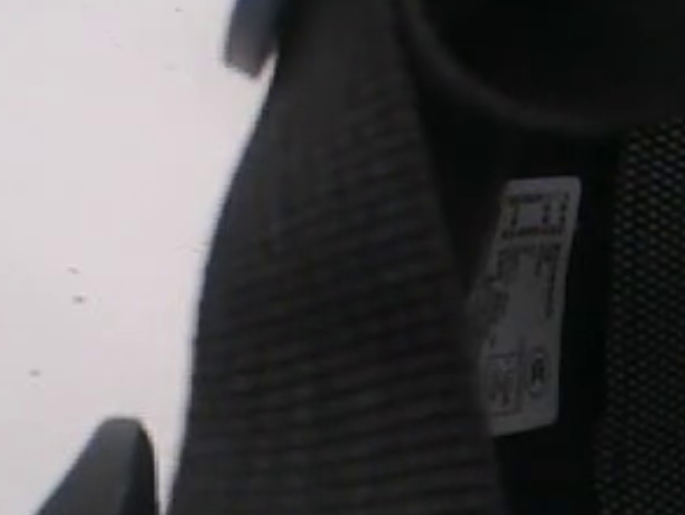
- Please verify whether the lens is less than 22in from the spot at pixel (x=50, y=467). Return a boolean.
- false
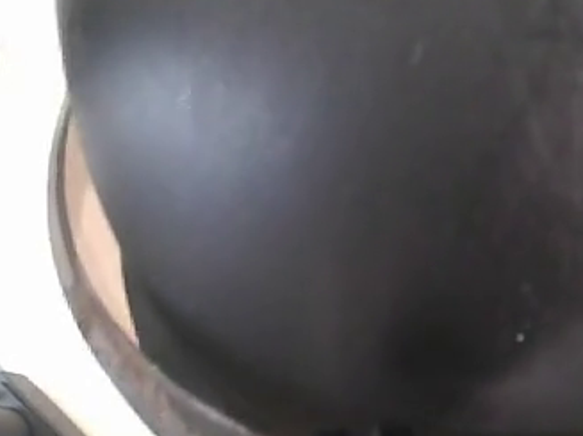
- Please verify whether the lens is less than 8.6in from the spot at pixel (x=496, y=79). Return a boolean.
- true
